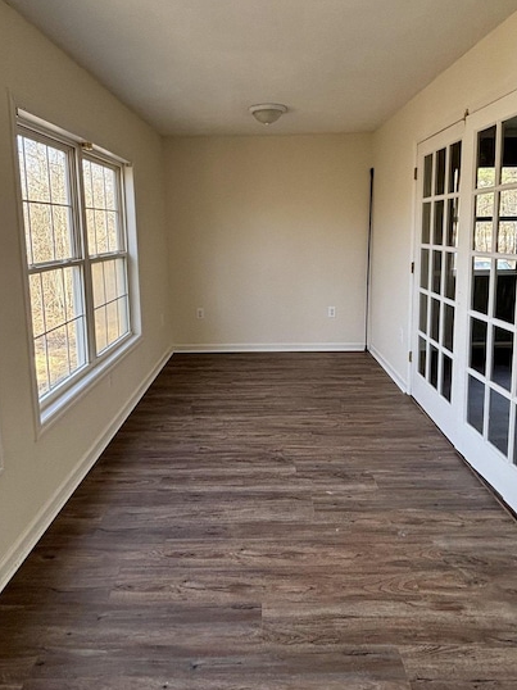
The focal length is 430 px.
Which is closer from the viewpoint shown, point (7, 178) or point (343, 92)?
point (7, 178)

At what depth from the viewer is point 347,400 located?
3713 millimetres

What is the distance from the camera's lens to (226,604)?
181 cm

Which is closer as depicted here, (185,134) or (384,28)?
(384,28)

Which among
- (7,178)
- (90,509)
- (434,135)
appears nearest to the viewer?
(7,178)

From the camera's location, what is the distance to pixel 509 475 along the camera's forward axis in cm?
230

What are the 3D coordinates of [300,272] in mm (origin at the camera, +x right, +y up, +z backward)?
(490, 883, -4922)

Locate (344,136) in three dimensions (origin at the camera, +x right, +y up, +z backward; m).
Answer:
(0.96, 2.35, -4.50)

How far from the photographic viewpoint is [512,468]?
2.28 metres

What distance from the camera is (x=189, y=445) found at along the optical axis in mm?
3000

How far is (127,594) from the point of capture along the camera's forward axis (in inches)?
73.1

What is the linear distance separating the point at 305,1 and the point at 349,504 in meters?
2.46

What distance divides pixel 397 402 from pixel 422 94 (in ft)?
7.97

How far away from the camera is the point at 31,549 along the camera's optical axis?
2.09m

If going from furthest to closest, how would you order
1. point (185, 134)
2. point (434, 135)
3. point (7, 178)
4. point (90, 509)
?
point (185, 134) > point (434, 135) > point (90, 509) > point (7, 178)

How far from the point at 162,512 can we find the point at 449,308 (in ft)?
7.04

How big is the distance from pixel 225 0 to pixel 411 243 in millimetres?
2333

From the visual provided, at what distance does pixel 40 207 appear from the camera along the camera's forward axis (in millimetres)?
2219

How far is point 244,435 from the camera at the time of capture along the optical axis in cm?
314

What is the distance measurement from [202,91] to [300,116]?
1117mm

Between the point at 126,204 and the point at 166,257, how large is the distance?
4.23 ft

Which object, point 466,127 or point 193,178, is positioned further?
point 193,178

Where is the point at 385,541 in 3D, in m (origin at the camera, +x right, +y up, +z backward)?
(0.59, -0.89, -2.14)
